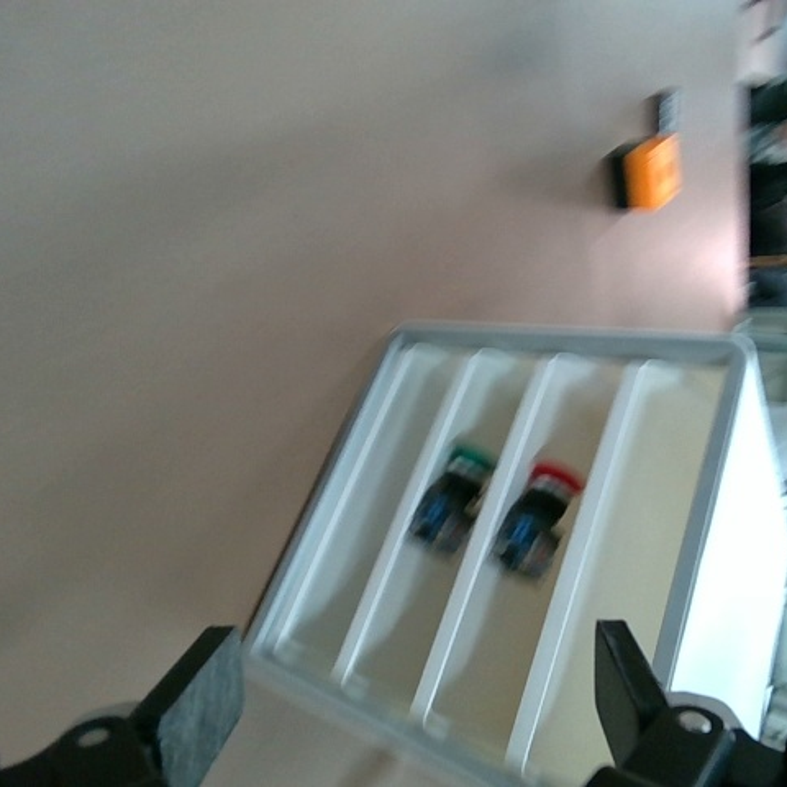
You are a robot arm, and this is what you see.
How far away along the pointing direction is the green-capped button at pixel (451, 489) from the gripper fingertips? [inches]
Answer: 11.3in
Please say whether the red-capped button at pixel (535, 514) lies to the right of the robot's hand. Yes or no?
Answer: yes
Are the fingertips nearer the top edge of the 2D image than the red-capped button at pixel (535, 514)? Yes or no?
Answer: no
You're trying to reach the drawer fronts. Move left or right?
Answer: right
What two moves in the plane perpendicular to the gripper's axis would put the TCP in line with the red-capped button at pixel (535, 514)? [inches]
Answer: right 2.4in; down 1.5in
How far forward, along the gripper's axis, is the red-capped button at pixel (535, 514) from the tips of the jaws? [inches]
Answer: 10.3in
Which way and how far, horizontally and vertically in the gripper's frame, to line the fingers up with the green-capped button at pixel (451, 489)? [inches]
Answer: right 0.1in; down 1.0in
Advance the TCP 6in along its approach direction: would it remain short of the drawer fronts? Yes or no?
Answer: yes
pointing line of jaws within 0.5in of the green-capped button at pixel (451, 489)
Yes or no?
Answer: no
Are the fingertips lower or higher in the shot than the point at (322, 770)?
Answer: higher
